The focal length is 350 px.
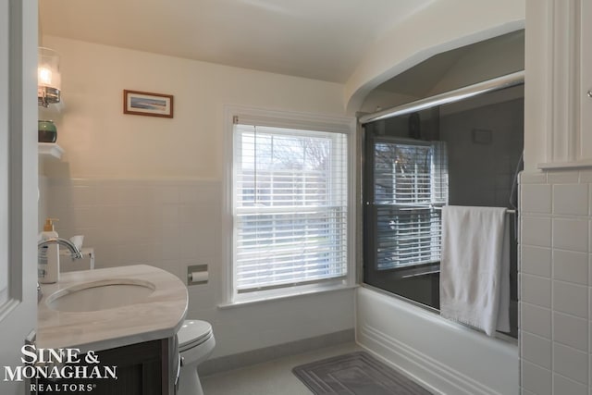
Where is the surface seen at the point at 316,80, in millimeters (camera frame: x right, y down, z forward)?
(159, -900, 2691)

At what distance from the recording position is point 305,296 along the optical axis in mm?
2648

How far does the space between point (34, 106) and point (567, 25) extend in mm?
1577

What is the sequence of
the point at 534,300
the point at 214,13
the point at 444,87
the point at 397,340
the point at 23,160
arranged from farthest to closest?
the point at 444,87, the point at 397,340, the point at 214,13, the point at 534,300, the point at 23,160

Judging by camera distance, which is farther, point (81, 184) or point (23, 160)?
point (81, 184)

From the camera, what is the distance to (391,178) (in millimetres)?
2600

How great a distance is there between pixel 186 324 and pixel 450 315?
149 centimetres

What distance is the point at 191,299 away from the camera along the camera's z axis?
2.29 metres

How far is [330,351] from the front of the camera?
8.74 ft

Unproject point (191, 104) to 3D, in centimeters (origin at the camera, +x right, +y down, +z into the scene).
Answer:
(-68, -61, 229)

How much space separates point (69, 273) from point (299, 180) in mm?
1564

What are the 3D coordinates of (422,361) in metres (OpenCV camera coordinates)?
(0.81, 1.05, 2.24)

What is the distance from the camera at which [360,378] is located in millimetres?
2281

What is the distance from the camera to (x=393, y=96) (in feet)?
9.75

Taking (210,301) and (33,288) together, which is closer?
(33,288)

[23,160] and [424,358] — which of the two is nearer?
[23,160]

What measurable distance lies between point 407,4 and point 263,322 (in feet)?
7.37

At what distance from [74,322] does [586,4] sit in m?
1.85

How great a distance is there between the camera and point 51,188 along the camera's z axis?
6.42 ft

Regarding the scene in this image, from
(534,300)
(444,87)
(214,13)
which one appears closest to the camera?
(534,300)

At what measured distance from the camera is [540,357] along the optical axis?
4.14 feet

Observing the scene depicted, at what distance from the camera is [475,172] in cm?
206

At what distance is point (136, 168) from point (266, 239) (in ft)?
3.23
